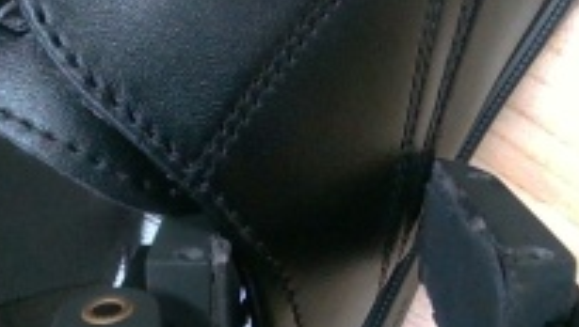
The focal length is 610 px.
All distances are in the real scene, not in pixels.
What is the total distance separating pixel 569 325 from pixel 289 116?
43 mm

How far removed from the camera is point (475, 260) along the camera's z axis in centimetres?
8.1

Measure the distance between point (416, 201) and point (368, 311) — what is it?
0.03 meters

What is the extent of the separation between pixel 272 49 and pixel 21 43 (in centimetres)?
2.9

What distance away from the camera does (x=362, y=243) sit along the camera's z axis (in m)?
0.10

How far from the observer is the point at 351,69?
83 millimetres

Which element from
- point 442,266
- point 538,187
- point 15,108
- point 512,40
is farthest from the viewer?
point 538,187

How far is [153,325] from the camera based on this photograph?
0.224 ft

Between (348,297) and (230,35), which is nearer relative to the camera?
(230,35)

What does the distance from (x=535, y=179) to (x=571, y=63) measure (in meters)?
0.03

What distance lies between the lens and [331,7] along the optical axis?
3.06 inches

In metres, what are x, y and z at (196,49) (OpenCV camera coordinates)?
(-0.011, -0.014, 0.073)

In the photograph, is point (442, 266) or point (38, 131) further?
point (442, 266)

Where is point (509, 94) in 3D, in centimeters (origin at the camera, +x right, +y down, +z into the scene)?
(4.9, -1.6, 13.9)

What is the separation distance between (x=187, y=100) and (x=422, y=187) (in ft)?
0.17

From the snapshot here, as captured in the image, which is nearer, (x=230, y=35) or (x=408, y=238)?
(x=230, y=35)

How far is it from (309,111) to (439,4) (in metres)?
0.03

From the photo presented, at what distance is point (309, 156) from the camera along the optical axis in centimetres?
8.5

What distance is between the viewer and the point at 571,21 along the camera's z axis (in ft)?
0.43

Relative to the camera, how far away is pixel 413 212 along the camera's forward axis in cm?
11.3

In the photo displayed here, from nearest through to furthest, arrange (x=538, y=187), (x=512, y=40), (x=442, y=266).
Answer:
(x=442, y=266) → (x=512, y=40) → (x=538, y=187)

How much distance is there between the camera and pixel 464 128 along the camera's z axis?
12.4 centimetres

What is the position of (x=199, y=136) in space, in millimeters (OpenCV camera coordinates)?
(-11, -3, 75)
